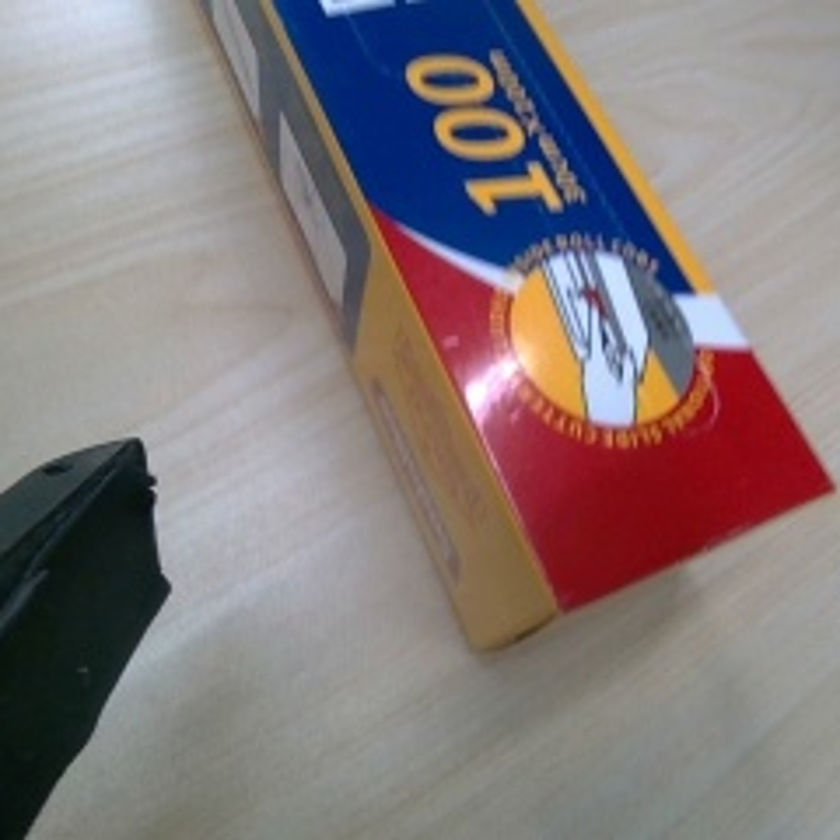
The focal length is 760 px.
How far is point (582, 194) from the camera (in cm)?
14.9
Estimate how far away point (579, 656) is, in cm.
15.1
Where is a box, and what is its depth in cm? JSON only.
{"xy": [593, 439], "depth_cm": 12.7}
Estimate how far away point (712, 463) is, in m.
0.130
